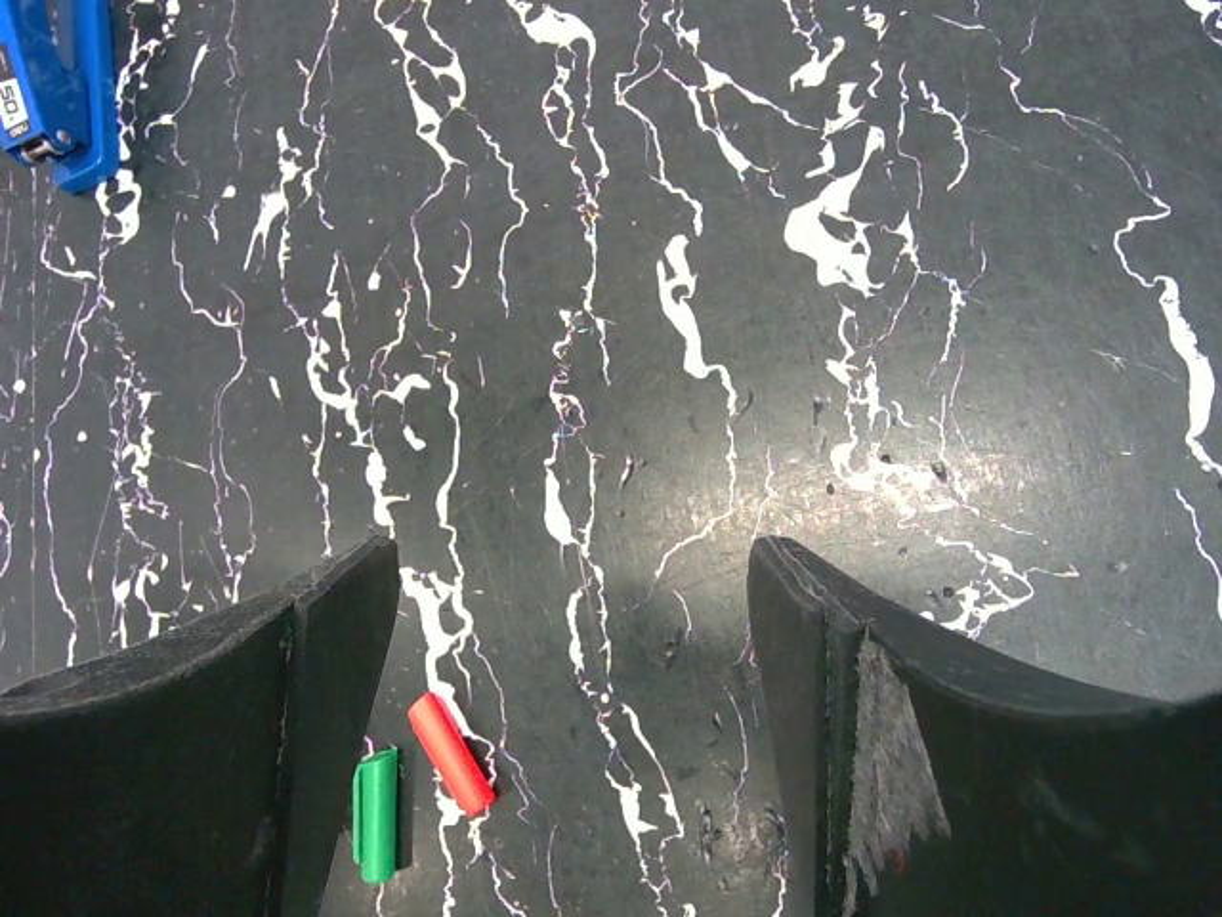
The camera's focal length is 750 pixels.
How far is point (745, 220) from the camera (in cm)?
25.9
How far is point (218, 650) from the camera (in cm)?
8.5
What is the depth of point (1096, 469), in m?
0.218
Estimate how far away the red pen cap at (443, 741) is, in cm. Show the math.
True span ≈ 4.2 cm
Opposite edges: (419, 699), (482, 811)
Apparent span = sqrt((482 - 419)^2 + (811 - 699)^2) = 129 px
Depth = focal length * true span / apparent span = 750 * 4.2 / 129 = 24.4 cm
